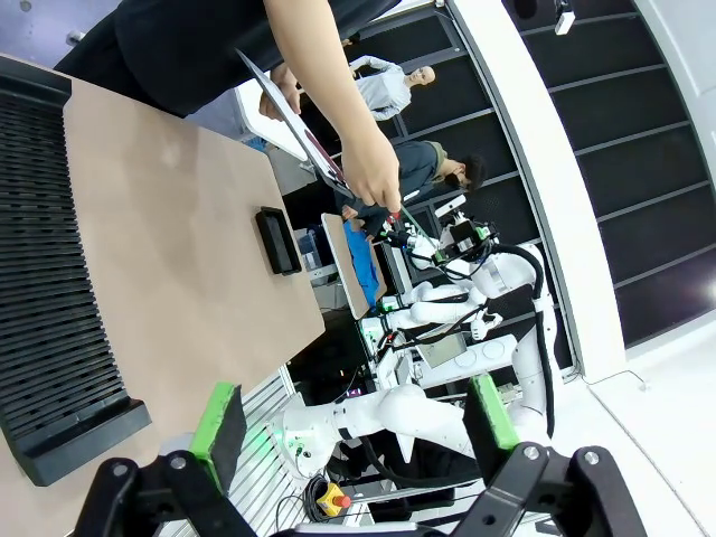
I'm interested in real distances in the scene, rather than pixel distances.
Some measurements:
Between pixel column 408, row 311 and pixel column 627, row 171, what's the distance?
391.2 centimeters
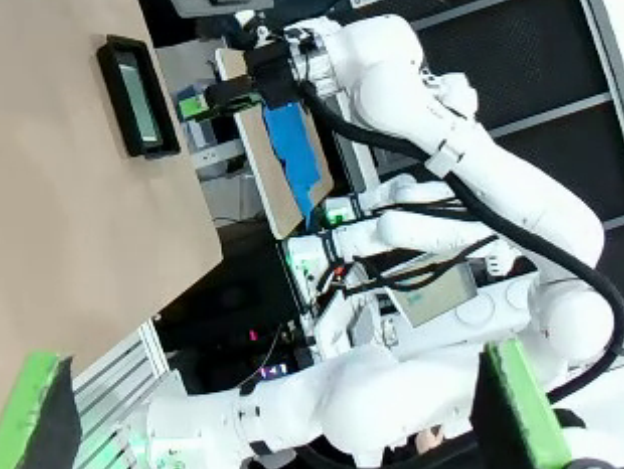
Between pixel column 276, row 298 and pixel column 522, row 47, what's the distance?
328.7 centimeters
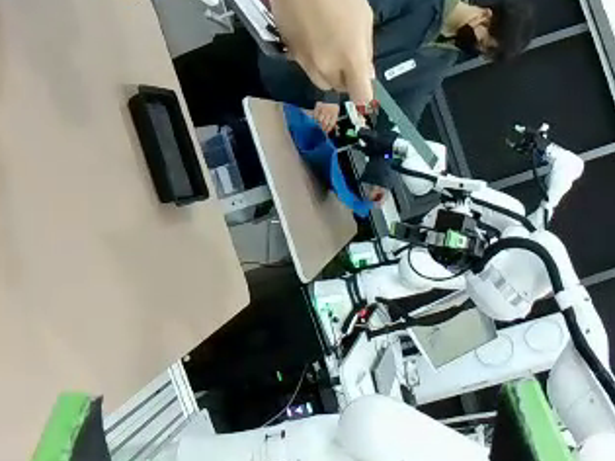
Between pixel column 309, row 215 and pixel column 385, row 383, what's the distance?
72.3 centimeters
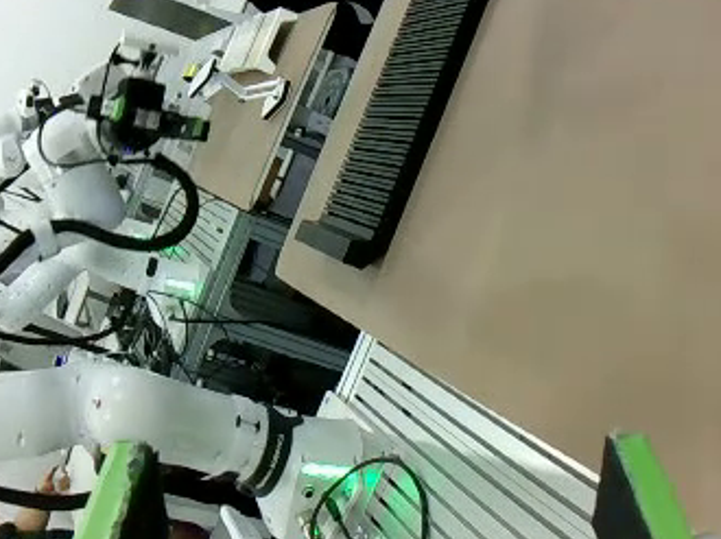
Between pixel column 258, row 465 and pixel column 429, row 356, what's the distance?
36.4 centimeters
